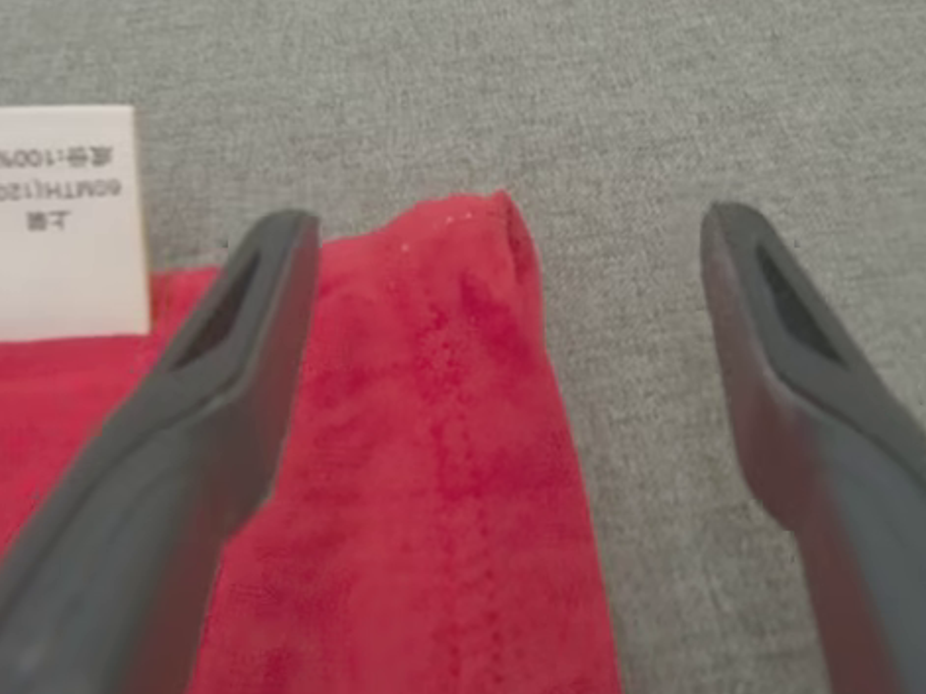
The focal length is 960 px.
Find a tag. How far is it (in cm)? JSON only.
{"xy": [40, 164], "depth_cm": 13.2}
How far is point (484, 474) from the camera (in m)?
0.122
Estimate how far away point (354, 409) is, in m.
0.133
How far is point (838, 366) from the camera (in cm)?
8.6
